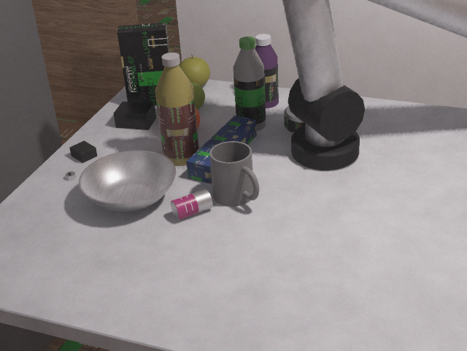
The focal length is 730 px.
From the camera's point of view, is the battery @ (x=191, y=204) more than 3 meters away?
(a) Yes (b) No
b
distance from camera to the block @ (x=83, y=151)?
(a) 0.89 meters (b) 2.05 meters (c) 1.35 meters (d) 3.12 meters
c
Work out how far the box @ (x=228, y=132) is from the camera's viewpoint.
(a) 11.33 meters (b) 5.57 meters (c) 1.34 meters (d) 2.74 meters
c
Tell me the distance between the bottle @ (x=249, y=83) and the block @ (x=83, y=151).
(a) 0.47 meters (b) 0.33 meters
b
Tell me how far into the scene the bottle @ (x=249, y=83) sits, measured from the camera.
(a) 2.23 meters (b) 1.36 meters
b
